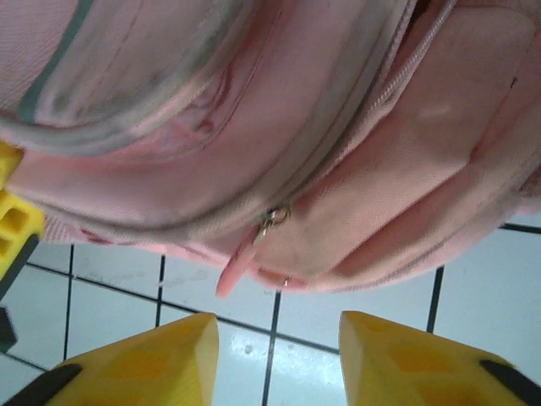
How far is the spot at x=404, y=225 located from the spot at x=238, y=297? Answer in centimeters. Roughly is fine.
16 centimeters
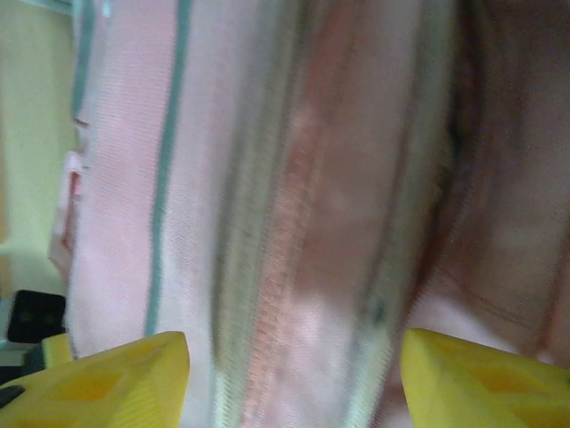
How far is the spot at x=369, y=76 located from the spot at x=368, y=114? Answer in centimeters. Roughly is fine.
1 centimeter
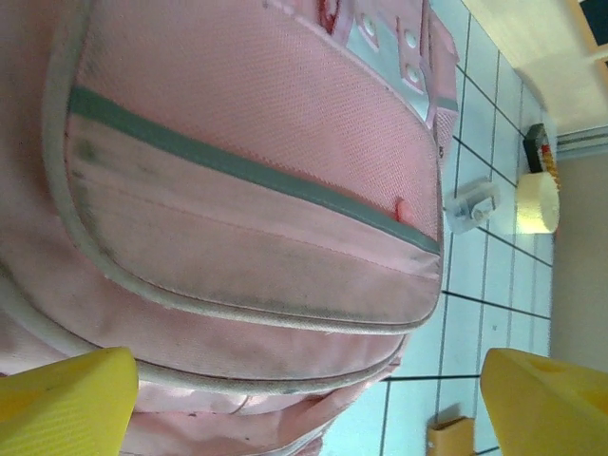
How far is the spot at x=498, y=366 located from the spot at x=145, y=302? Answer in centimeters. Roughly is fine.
11 centimeters
